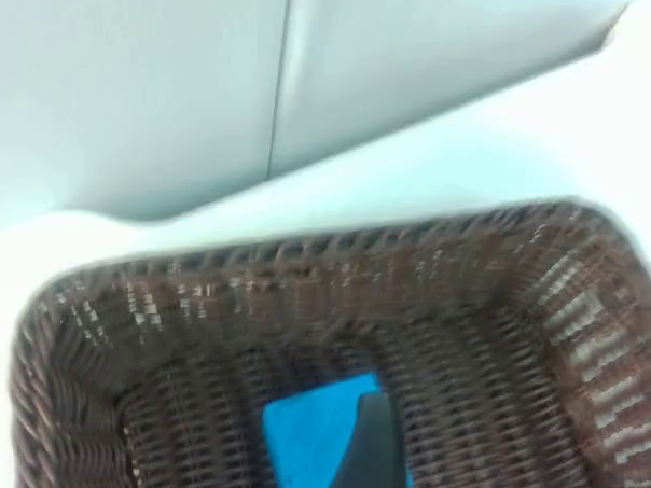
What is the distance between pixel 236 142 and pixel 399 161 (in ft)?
0.331

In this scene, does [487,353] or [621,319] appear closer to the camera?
[621,319]

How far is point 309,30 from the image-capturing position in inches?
13.40

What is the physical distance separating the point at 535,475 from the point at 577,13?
323 millimetres

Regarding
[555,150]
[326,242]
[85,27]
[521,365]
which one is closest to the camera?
[85,27]

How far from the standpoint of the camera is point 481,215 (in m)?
0.325

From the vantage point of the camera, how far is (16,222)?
1.180ft

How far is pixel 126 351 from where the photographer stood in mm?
315

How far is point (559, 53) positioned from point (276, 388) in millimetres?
337

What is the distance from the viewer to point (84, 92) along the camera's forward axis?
11.73 inches

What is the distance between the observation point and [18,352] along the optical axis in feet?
0.886

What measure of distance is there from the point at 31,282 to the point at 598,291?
294 mm

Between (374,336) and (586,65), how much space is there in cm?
25.7

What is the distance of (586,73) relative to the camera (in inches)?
18.16

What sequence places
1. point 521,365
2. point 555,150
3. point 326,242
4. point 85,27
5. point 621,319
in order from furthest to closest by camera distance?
1. point 555,150
2. point 521,365
3. point 621,319
4. point 326,242
5. point 85,27

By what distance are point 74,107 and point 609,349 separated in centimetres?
28.2

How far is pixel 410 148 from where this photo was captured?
0.418 meters

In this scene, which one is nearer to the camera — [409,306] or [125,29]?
[125,29]

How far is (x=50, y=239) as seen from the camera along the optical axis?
363 millimetres

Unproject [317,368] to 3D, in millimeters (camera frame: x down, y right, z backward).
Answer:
(65, -4, -341)

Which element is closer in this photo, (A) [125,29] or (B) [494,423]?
(A) [125,29]

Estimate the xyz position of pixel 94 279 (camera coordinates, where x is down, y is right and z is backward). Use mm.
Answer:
(15, -100, -286)

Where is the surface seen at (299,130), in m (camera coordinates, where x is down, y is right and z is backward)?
(-0.072, -0.017, -0.423)
